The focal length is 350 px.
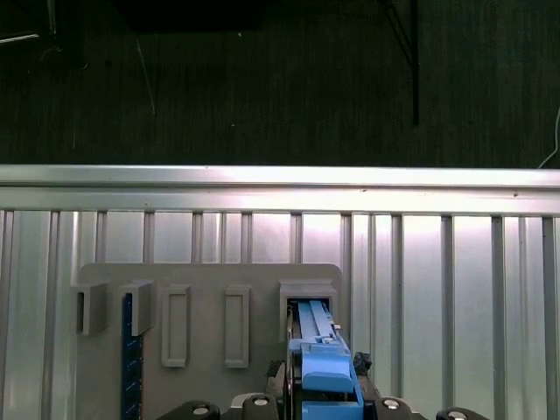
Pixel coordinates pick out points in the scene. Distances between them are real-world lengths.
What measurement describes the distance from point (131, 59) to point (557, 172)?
3.677ft

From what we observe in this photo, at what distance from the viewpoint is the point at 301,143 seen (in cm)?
101.7

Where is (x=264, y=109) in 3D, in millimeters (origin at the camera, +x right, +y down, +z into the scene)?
(-45, -308, 1026)

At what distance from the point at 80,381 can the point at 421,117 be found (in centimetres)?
102.6

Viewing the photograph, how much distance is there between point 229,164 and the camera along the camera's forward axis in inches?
40.23

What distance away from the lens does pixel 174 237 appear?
27.1cm

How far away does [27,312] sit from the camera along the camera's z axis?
0.270 meters

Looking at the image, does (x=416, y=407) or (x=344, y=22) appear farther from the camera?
(x=344, y=22)

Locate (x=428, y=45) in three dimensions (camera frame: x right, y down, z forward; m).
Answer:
(0.443, -0.501, 1.023)

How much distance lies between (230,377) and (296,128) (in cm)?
85.1

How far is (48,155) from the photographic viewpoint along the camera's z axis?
104.9 cm

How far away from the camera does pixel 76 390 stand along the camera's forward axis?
0.263m

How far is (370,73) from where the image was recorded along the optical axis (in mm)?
1021

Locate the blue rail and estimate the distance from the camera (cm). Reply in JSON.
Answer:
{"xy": [317, 346], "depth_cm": 13.4}

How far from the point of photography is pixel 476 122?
3.304 ft

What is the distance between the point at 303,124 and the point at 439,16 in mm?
528

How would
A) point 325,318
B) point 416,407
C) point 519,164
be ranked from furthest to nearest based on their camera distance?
point 519,164, point 416,407, point 325,318

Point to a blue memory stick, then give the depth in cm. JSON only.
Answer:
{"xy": [132, 351], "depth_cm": 24.9}

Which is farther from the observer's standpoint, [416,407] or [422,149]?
[422,149]
